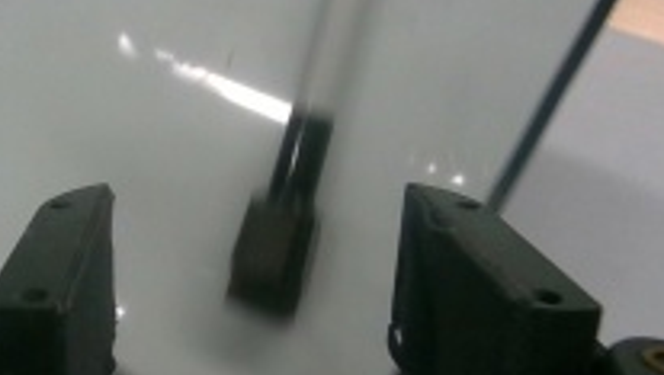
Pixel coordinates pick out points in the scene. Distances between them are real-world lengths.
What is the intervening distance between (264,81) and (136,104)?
1.33 inches

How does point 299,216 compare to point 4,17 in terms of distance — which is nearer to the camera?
point 299,216

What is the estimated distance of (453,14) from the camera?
165 mm

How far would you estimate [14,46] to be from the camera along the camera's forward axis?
7.16 inches

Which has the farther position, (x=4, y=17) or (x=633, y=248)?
(x=633, y=248)

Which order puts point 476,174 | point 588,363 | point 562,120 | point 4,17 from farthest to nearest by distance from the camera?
point 562,120
point 4,17
point 476,174
point 588,363

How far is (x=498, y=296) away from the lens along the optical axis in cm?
8.1

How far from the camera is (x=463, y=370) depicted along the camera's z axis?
3.48 inches

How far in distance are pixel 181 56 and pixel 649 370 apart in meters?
0.13

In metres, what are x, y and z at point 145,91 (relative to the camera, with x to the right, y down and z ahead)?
(-0.048, -0.025, 0.173)

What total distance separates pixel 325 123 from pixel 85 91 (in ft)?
0.21

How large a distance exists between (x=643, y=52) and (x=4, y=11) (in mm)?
308

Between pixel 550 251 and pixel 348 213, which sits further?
pixel 550 251

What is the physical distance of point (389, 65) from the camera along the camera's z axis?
6.50 inches

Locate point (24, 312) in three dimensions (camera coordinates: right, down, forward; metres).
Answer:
(-0.032, 0.013, 0.068)

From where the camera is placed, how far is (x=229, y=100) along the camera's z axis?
16.9 cm

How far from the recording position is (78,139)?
174 mm

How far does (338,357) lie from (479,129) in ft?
0.19

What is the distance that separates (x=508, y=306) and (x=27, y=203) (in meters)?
0.14

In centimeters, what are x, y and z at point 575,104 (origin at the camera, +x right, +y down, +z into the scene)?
(10.4, -3.7, 33.3)

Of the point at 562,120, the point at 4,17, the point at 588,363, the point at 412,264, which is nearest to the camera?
the point at 588,363

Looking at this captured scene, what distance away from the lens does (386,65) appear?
165 millimetres

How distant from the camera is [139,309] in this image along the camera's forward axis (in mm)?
163
